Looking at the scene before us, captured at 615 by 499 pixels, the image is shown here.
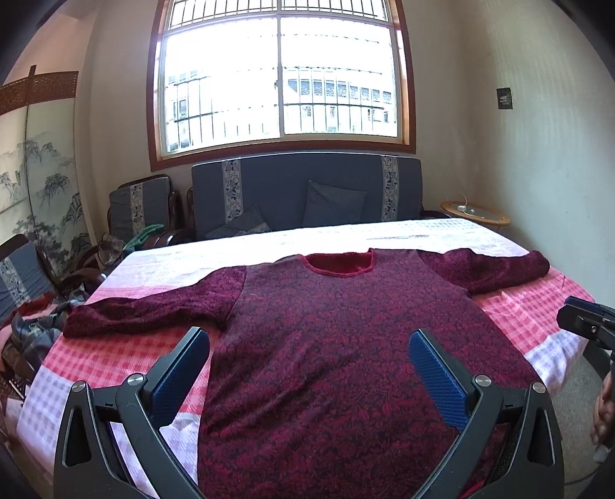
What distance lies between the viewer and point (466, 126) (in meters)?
1.54

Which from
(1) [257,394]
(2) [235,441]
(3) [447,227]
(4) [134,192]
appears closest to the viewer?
(2) [235,441]

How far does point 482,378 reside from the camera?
61 mm

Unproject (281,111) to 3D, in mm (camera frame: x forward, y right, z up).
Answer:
(1527, -201, 1125)

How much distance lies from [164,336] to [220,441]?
0.22 metres

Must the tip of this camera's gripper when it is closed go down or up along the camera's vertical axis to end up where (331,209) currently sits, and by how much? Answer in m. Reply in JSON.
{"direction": "up", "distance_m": 0.338}

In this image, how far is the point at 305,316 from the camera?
13.77 inches

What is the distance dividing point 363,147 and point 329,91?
581mm

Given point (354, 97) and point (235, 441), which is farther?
point (354, 97)

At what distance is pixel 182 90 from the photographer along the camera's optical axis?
1355 mm

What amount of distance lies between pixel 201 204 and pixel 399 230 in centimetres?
123.4

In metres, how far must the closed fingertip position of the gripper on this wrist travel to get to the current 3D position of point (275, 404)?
0.15

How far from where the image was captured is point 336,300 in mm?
390

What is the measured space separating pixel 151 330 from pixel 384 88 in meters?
2.23

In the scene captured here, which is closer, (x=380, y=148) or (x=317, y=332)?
(x=317, y=332)

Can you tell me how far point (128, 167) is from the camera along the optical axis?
1.34m

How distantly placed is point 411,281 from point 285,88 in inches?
69.22

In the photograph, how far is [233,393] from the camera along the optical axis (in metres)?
0.23

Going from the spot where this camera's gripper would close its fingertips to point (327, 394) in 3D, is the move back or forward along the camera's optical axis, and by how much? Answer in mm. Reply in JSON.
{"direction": "forward", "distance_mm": 97}

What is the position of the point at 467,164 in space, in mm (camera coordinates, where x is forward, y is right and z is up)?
(1677, 1457, 879)

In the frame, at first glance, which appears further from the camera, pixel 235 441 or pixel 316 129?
pixel 316 129

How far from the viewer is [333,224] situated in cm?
141.4

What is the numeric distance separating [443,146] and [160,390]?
2.20 m

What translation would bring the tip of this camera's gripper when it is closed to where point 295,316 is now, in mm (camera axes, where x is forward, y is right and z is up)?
(225, -20, -51)

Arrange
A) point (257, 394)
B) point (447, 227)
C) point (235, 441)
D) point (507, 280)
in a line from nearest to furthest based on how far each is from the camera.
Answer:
point (235, 441)
point (257, 394)
point (507, 280)
point (447, 227)

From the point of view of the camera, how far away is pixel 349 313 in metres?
0.36

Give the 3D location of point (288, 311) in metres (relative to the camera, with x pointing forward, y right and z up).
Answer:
(0.368, -0.031, -0.081)
